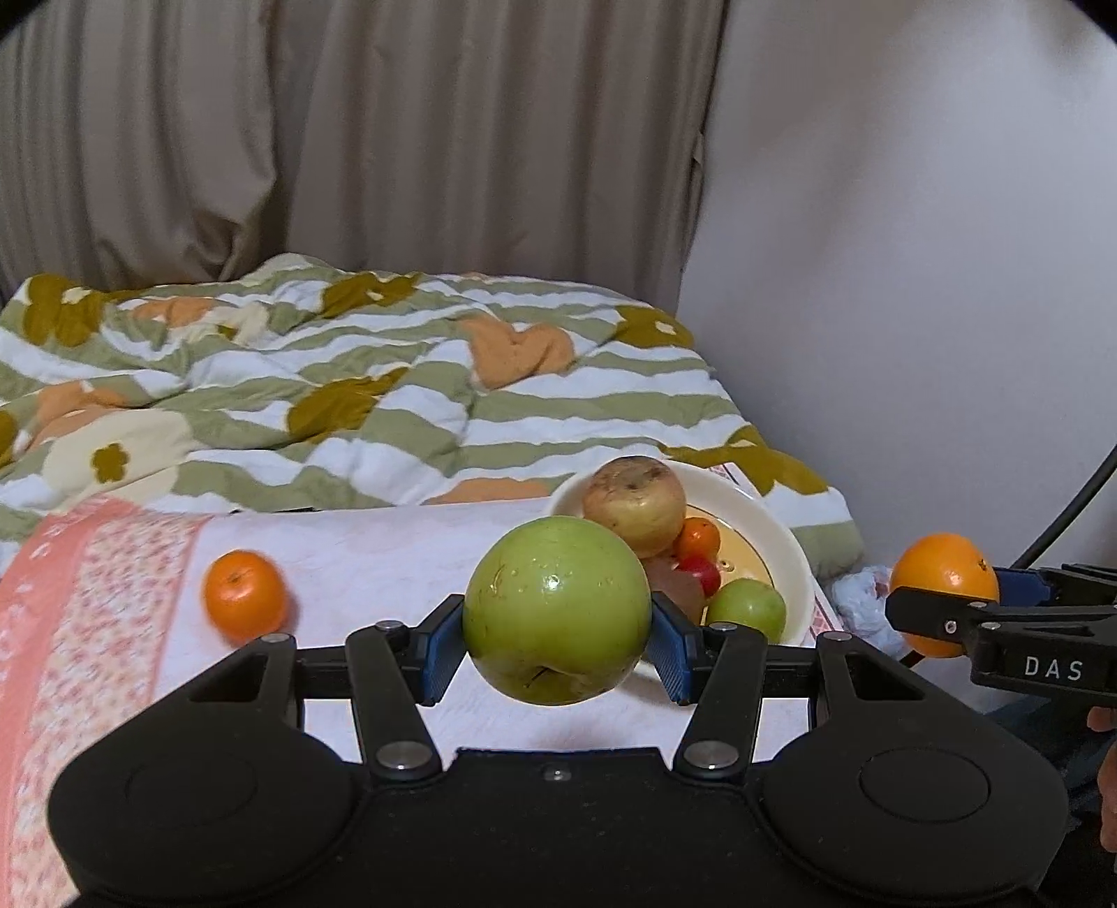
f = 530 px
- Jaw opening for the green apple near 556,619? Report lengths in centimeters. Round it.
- My estimate is 5cm.
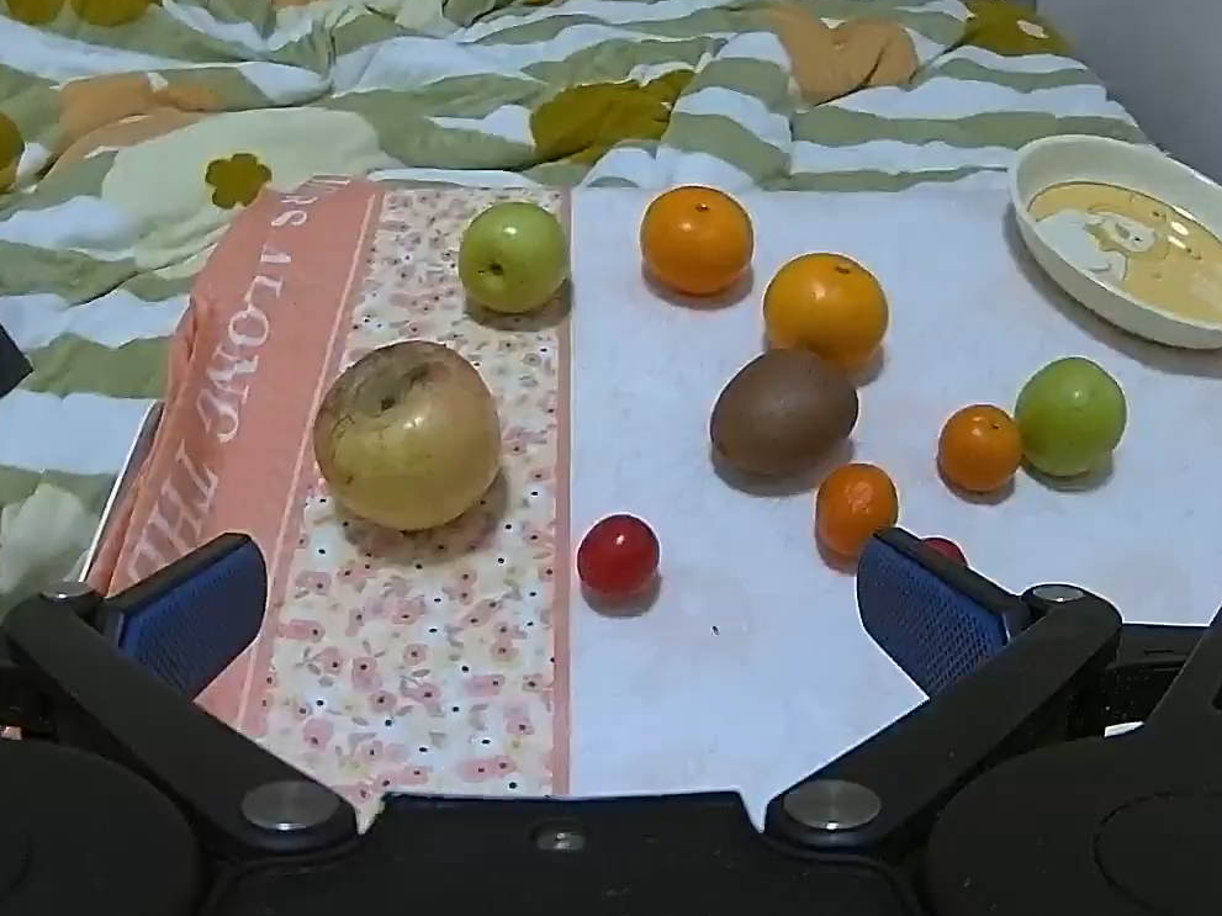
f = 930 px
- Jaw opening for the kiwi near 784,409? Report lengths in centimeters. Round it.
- My estimate is 6cm.
